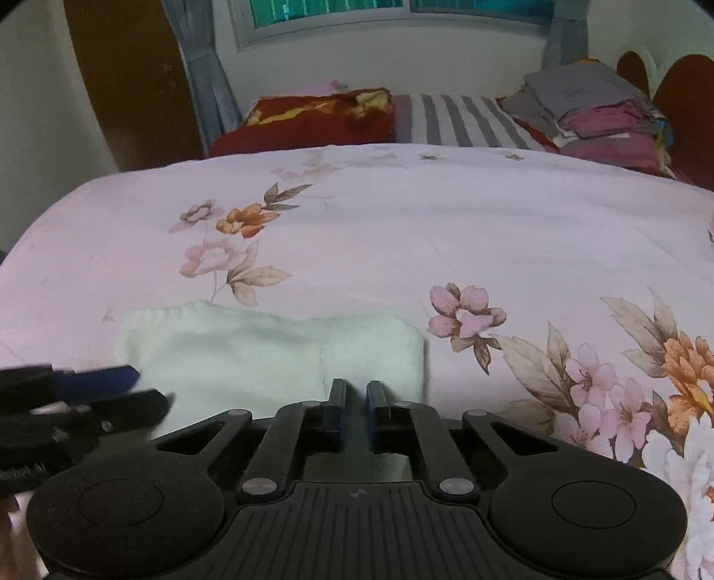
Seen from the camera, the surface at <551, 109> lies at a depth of 99.9 centimetres.
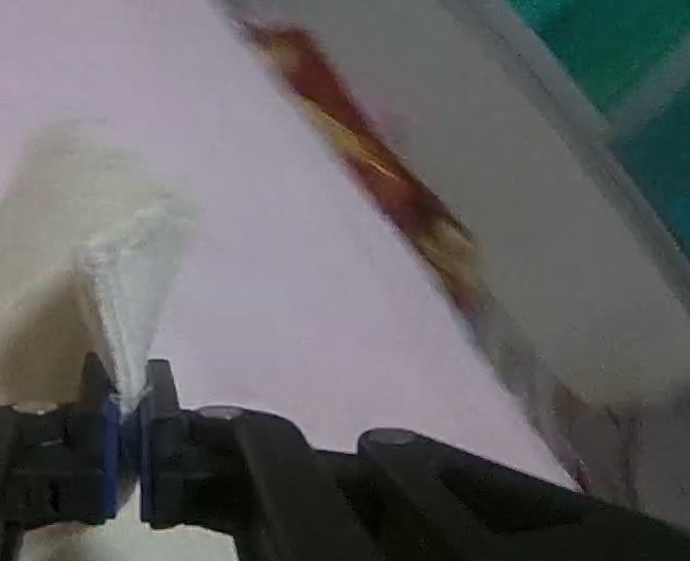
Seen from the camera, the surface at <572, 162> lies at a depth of 187.3 centimetres.
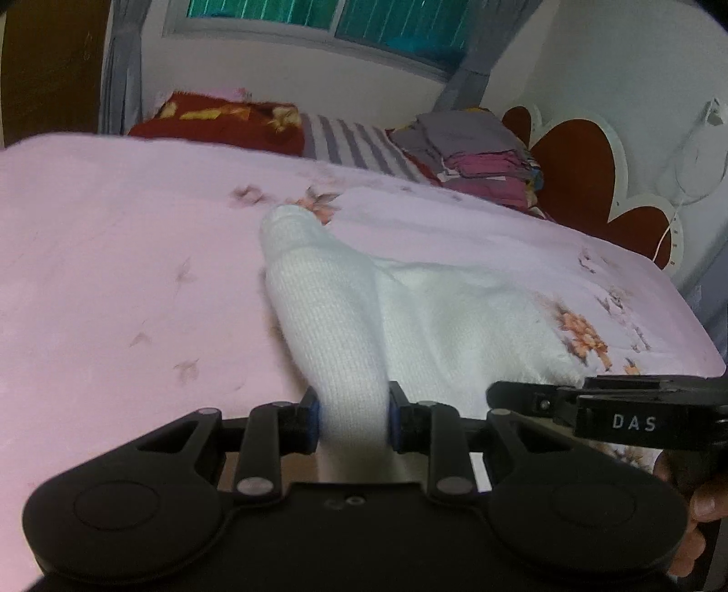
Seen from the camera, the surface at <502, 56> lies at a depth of 142.2 centimetres.
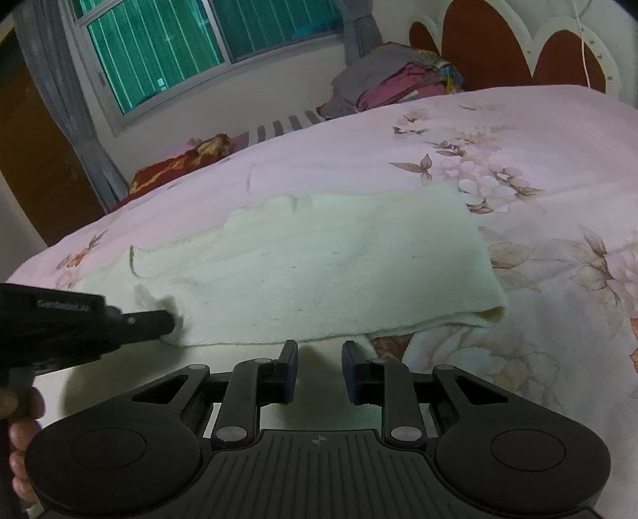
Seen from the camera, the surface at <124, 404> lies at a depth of 5.9 centimetres.
